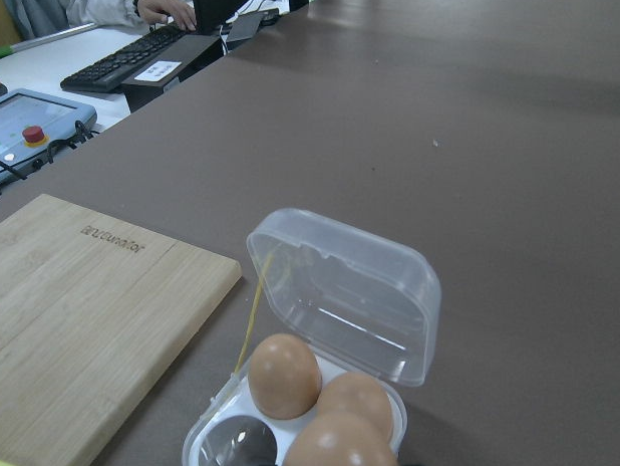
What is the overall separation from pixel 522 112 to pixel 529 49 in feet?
0.67

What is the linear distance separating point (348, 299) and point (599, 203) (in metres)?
0.30

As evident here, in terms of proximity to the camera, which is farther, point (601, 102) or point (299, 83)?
point (299, 83)

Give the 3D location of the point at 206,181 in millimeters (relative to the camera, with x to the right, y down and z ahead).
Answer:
(-111, -55, 500)

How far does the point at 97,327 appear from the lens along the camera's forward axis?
0.34m

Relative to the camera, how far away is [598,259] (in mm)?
381

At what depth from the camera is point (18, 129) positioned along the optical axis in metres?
0.78

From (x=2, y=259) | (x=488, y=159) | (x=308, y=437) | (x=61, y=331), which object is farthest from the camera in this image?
(x=488, y=159)

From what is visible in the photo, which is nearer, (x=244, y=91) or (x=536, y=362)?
(x=536, y=362)

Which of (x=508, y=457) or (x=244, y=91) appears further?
(x=244, y=91)

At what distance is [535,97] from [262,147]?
35.0 cm

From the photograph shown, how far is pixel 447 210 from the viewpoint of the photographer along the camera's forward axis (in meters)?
0.44

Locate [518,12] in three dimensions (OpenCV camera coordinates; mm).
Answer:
(370, -392, 833)

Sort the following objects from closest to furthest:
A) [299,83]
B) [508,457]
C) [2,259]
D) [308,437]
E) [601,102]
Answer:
[308,437], [508,457], [2,259], [601,102], [299,83]

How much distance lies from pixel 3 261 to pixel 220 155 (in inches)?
9.44

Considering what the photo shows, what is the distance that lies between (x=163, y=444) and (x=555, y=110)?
0.55 metres

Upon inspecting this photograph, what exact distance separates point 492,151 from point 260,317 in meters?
0.32

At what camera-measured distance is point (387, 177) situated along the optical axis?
48.4 centimetres

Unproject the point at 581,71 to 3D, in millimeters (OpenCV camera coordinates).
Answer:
(371, -220, 640)

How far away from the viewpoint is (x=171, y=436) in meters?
0.29

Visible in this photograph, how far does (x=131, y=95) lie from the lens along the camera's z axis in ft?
2.67

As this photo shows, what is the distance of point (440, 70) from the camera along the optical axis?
26.24 inches

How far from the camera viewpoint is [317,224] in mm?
224
